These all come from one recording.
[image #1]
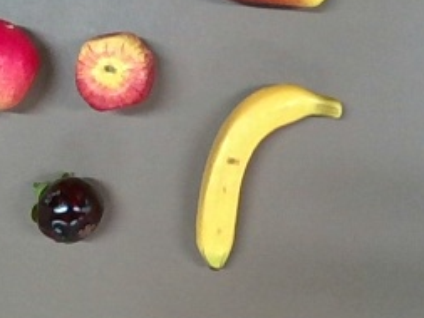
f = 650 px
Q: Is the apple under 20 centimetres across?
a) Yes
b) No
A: a) Yes
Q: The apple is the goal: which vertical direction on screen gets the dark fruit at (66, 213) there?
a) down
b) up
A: b) up
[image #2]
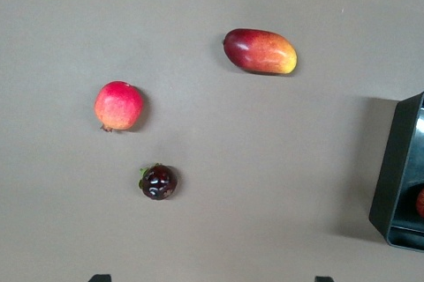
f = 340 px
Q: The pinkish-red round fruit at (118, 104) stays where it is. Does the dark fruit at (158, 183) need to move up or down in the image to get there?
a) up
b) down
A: a) up
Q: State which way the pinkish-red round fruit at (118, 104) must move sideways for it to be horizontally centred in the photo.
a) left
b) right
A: b) right
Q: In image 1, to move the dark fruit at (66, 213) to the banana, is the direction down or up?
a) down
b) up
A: b) up
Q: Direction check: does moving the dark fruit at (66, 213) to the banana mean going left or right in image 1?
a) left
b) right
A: b) right
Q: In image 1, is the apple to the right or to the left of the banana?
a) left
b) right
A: a) left
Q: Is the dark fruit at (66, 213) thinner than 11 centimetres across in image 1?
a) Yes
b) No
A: a) Yes
